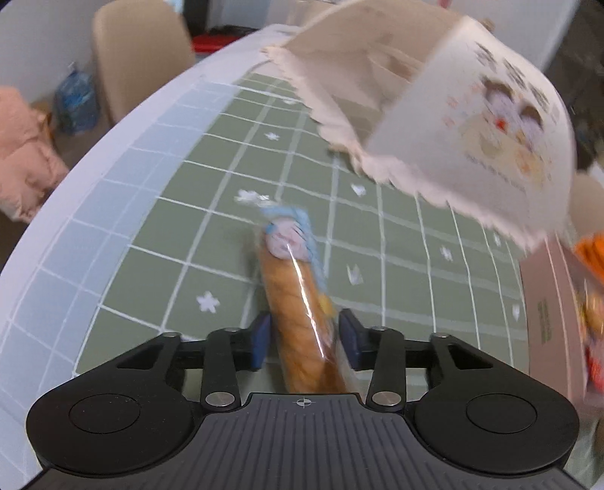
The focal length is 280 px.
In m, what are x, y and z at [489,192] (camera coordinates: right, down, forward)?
(0.238, -0.074, 0.301)

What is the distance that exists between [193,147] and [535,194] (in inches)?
17.29

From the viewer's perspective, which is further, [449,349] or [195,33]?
[195,33]

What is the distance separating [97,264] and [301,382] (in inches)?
6.18

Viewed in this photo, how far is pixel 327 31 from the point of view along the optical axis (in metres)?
0.437

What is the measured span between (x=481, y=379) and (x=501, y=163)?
0.341 meters

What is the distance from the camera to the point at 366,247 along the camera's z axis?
0.749ft

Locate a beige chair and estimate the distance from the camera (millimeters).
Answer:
[140,53], 532 millimeters

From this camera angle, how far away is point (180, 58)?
685mm

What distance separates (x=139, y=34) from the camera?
49.9cm

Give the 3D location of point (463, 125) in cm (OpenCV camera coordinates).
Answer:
(19.2, -14.9, 27.6)

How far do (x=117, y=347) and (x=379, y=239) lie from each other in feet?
0.705

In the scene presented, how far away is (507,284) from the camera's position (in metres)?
0.252

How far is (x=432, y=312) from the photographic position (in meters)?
0.208

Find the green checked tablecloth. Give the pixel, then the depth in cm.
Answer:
(159, 241), 18.4 cm

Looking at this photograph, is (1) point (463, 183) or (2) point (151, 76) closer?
(1) point (463, 183)

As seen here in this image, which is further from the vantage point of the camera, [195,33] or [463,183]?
[195,33]

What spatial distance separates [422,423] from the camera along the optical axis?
1.98 inches

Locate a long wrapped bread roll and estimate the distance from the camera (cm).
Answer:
[298,302], 13.8 cm

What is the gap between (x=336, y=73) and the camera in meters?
0.440
